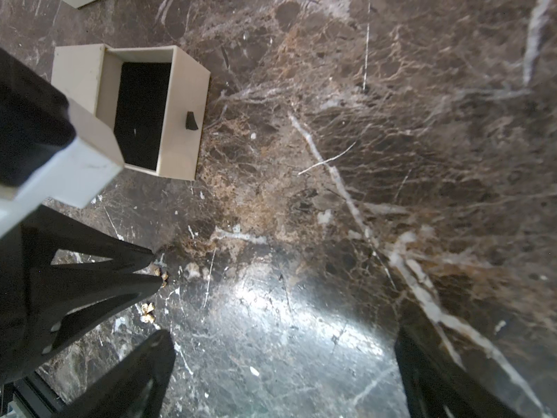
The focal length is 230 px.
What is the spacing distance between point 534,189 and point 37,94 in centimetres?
18.7

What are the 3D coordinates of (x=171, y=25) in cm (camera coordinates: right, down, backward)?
(-8.6, -13.7, -18.9)

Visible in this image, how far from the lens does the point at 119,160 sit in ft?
0.33

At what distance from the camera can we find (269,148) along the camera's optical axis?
0.487ft

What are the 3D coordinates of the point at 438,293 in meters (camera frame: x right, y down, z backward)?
(0.075, 0.037, -0.108)

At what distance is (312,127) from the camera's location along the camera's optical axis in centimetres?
13.6

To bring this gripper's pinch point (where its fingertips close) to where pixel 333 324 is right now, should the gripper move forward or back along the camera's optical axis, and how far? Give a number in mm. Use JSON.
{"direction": "forward", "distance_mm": 35}

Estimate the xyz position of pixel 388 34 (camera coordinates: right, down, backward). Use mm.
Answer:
(56, -83, -117)

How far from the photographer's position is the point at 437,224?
108mm

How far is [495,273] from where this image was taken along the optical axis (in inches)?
3.86

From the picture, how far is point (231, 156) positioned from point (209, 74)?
6.0 centimetres

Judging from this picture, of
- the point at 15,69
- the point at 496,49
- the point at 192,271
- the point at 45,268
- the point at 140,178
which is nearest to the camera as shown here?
the point at 15,69

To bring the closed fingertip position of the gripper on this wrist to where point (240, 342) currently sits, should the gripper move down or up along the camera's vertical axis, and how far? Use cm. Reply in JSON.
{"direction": "down", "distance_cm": 3.4}

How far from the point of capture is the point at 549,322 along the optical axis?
9.0 cm

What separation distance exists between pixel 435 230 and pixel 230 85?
0.15 meters

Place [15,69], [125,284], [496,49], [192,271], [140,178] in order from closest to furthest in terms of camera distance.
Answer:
[15,69]
[496,49]
[125,284]
[192,271]
[140,178]

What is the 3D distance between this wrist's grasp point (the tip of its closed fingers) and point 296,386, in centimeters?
6.8

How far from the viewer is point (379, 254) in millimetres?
119

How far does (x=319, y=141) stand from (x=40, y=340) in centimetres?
18.3

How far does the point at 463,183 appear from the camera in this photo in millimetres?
103

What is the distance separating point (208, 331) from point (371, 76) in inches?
7.32

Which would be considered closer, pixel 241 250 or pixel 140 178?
pixel 241 250

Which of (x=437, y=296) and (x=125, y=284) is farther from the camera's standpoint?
(x=125, y=284)

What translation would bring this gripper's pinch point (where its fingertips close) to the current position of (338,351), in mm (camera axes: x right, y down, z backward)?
(30, 23, -34)

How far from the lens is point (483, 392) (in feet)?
0.20

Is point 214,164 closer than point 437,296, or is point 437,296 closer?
point 437,296

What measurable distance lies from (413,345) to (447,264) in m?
0.04
